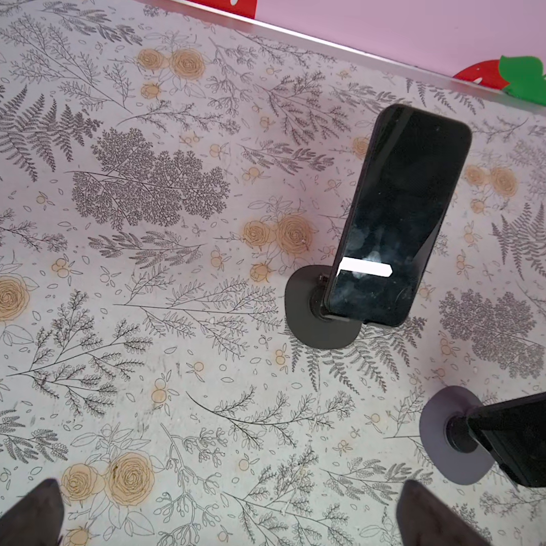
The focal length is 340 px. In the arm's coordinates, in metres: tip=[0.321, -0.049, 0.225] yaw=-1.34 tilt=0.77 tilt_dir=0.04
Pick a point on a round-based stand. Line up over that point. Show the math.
Round-based stand: pixel (325, 333)
Where the gripper would land: (193, 433)
Offset right in the picture ≈ 0.126 m
Offset up in the picture ≈ 0.083 m
Picture right, in the arm's axes = (cos(yaw), sin(yaw)) = (cos(-1.34), sin(-1.34)) = (0.229, -0.973)
Picture up, in the arm's axes = (-sin(yaw), cos(yaw)) = (0.973, 0.229)
Move = offset right · picture right + offset up · picture up = 0.126 · (0.229, -0.973) + 0.083 · (0.973, 0.229) = (0.110, -0.104) m
New position = tip + move = (0.321, -0.049) + (0.110, -0.104) = (0.431, -0.153) m
Distance to move = √(0.110² + (-0.104)²) = 0.151 m
Lined up before the move (within 0.02 m)? 0.151 ≥ 0.02, so no
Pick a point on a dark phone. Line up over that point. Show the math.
Dark phone: pixel (421, 144)
Where the gripper would land: (193, 433)
Offset right in the picture ≈ 0.145 m
Offset up in the picture ≈ 0.183 m
Picture right, in the arm's axes = (cos(yaw), sin(yaw)) = (cos(-1.34), sin(-1.34)) = (0.229, -0.973)
Picture up, in the arm's axes = (-sin(yaw), cos(yaw)) = (0.973, 0.229)
Move = offset right · picture right + offset up · picture up = 0.145 · (0.229, -0.973) + 0.183 · (0.973, 0.229) = (0.211, -0.099) m
New position = tip + move = (0.321, -0.049) + (0.211, -0.099) = (0.532, -0.148) m
Distance to move = √(0.211² + (-0.099)²) = 0.233 m
Lined up before the move (within 0.02 m)? 0.233 ≥ 0.02, so no
